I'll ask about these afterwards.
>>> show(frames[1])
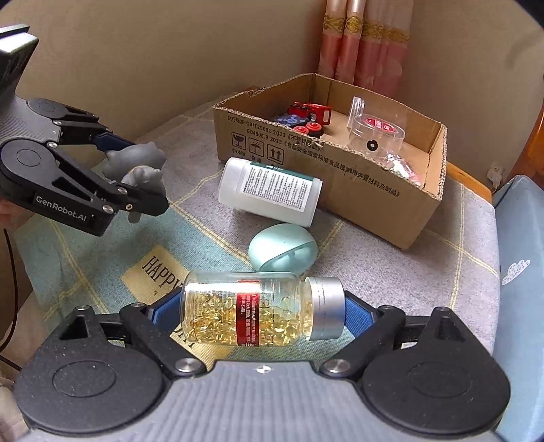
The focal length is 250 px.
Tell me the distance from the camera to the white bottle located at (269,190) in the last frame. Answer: 20.1 centimeters
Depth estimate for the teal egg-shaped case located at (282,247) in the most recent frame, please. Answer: 20.7 centimeters
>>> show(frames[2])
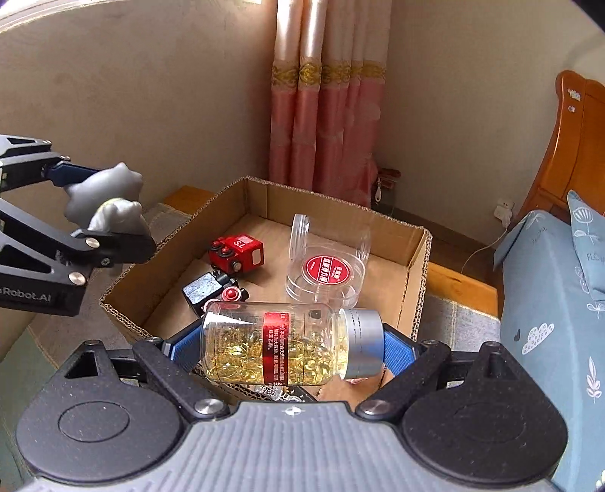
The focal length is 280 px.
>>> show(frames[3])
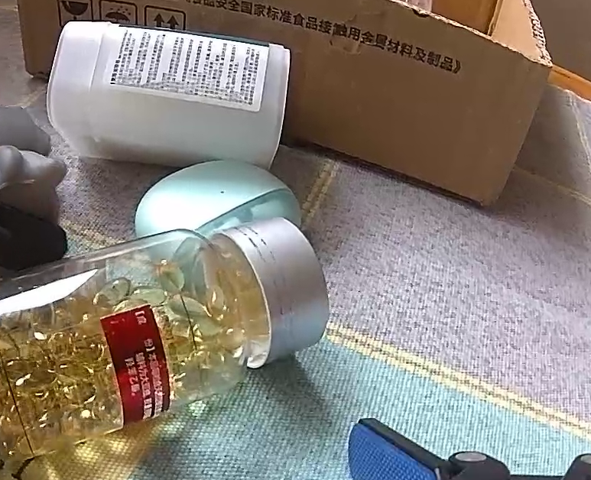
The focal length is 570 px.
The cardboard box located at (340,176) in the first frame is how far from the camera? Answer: 22.2 centimeters
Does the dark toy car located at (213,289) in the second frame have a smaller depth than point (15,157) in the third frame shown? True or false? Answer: False
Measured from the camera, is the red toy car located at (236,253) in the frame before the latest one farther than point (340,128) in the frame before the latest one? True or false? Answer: False
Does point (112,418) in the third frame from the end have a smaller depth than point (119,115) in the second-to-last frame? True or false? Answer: True
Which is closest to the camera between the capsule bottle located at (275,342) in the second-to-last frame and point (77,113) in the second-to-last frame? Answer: The capsule bottle located at (275,342) in the second-to-last frame
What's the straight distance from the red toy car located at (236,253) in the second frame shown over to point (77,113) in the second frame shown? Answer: 29.0 centimeters
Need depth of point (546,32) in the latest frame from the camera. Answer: 124.1 centimeters
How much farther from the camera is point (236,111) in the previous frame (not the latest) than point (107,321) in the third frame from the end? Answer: 46.7 centimeters
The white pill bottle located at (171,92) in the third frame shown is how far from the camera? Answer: 18.4 centimeters
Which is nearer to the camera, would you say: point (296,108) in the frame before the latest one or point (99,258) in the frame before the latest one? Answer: Point (99,258) in the frame before the latest one
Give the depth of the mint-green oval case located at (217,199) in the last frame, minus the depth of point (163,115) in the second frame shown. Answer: -19.5 centimeters
